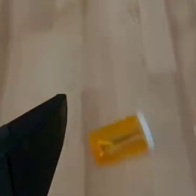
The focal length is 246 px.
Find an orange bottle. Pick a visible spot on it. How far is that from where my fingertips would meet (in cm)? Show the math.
Where the fingertips would meet: at (137, 108), depth: about 11.0 cm
Orange bottle: at (119, 137), depth: about 27.1 cm
Ahead = object depth - fingertip depth = 27.1 - 11.0 = 16.1 cm
Right of the fingertips: about -0.5 cm
Down from the fingertips: about 6.1 cm
Total distance = sqrt(ahead^2 + right^2 + down^2) = sqrt(16.1^2 + (-0.5)^2 + 6.1^2) = 17.2 cm
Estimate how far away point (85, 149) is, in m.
0.30
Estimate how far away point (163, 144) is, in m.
0.30
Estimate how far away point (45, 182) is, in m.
0.08
